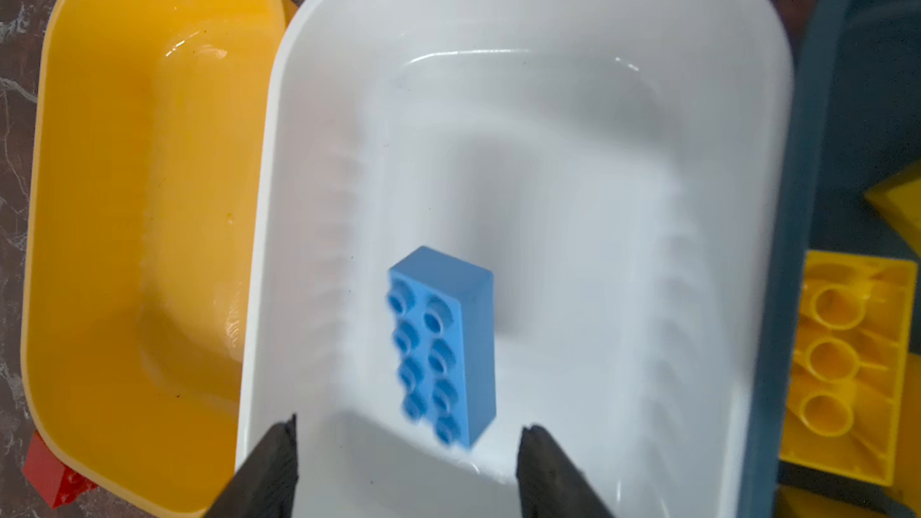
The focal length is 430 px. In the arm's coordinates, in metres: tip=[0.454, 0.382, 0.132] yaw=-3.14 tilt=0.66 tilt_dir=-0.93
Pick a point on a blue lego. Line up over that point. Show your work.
Blue lego: at (439, 297)
Spot straight below the gripper: (469, 359)
Offset right in the picture ≈ -0.008 m
Offset up in the picture ≈ 0.022 m
Picture right, in the arm's axes = (cos(yaw), sin(yaw)) = (cos(-3.14), sin(-3.14)) = (-1.000, -0.002)
Picture up, in the arm's axes = (-sin(yaw), cos(yaw)) = (0.002, -1.000)
Move = offset right × picture right + offset up × picture up = -0.008 × (-1.000, -0.002) + 0.022 × (0.002, -1.000) = (0.008, -0.022) m
New position = tip + move = (0.454, 0.382) + (0.008, -0.022) = (0.462, 0.360) m
Distance to move = √(0.008² + (-0.022)²) = 0.023 m
Lined up already (within 0.02 m)? 0.023 ≥ 0.02, so no
